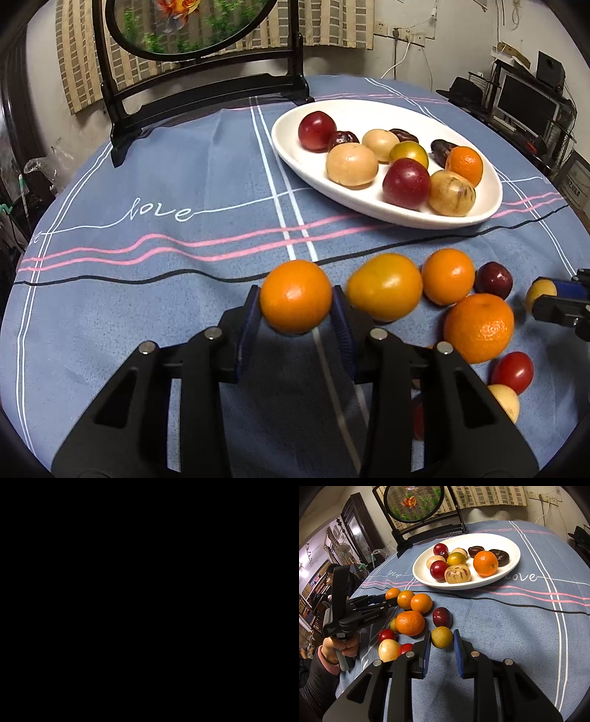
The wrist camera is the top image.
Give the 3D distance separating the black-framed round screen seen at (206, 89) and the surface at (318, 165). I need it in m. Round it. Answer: approx. 0.28 meters
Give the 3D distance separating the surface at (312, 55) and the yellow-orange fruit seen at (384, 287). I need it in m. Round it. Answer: approx. 1.08 meters
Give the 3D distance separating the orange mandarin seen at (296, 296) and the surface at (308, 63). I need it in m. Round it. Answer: approx. 1.08 meters
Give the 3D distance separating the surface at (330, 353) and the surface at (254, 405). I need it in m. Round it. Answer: approx. 0.05 meters
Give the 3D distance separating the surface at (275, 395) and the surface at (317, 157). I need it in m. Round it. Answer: approx. 0.20 meters
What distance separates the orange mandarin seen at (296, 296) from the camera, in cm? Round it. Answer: approx. 10 centimeters
